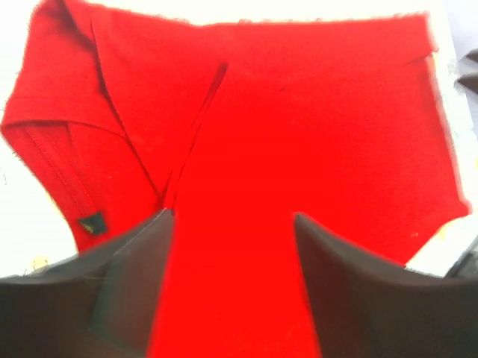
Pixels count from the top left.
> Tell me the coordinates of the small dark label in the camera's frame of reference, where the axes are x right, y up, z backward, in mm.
(-103, -31, -215)
